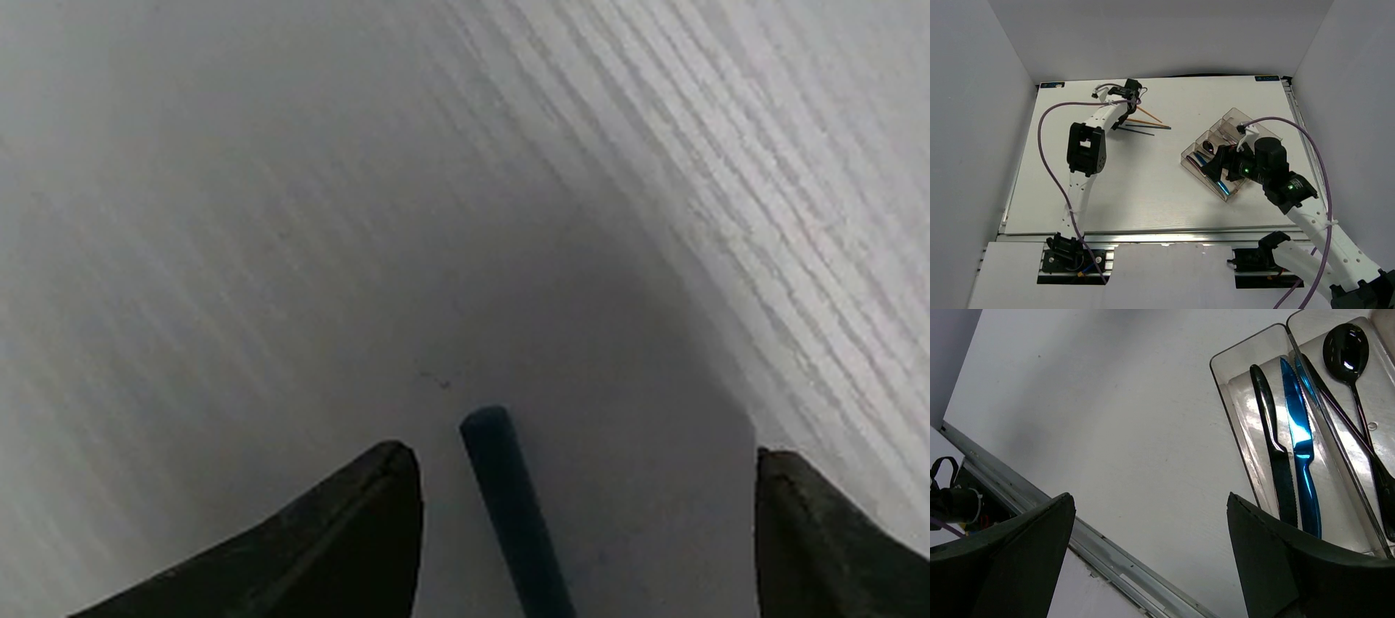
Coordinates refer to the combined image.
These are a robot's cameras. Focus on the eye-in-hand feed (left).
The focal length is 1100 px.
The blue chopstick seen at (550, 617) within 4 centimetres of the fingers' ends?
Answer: yep
